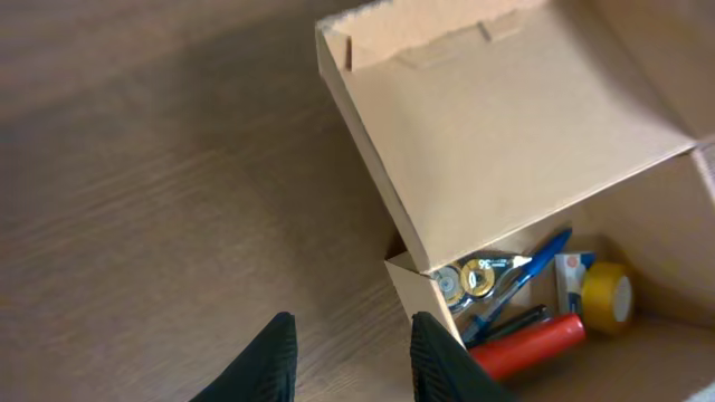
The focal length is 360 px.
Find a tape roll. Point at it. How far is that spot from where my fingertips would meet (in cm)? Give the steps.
Where the fingertips would meet: at (354, 330), depth ≈ 9.5 cm
Tape roll: at (607, 297), depth ≈ 28.1 cm
Ahead = object depth - fingertip depth = 28.1 - 9.5 = 18.6 cm
Right of the fingertips ≈ 19.6 cm
Down from the fingertips ≈ 4.1 cm
Straight-line distance = √(ahead² + right² + down²) = √(18.6² + 19.6² + 4.1²) = 27.3 cm
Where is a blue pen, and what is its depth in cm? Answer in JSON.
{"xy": [552, 249], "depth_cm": 30.3}
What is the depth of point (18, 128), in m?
0.26
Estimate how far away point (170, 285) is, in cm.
26.7
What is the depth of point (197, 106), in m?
0.28
